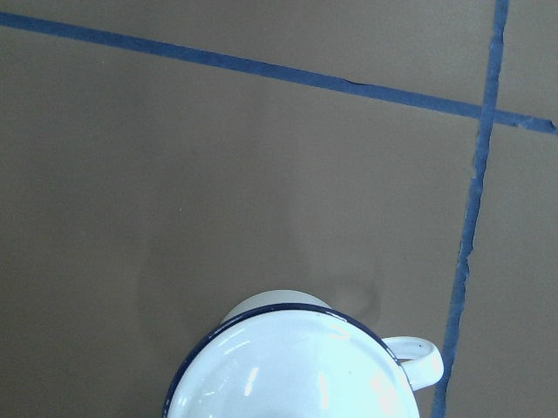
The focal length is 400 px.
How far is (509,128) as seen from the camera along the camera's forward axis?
0.28 metres

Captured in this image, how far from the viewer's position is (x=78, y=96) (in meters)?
0.28

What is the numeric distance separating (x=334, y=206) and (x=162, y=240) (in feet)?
0.39

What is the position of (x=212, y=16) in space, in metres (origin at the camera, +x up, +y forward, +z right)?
(0.137, 0.283, -0.047)

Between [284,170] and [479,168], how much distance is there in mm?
136

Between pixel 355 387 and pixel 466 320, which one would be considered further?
pixel 466 320

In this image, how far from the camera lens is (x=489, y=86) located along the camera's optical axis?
11.28 inches

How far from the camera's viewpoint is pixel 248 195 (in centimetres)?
27.7

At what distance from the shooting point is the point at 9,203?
27.2cm

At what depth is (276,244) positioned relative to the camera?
0.906 ft

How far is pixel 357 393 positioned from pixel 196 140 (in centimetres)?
18.9

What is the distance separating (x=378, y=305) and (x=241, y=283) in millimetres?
94

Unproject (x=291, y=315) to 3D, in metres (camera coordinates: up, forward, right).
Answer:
(-0.044, 0.170, 0.005)

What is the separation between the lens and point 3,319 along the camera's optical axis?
26.7 centimetres

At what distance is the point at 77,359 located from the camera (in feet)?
0.88

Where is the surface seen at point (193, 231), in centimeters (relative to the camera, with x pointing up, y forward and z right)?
(-1.4, 27.5, -5.8)

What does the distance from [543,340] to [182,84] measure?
1.003 feet

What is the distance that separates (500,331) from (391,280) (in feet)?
0.27

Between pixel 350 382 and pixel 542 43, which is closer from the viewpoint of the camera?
pixel 350 382

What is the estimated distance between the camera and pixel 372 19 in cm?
28.6

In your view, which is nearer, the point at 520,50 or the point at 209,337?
the point at 209,337
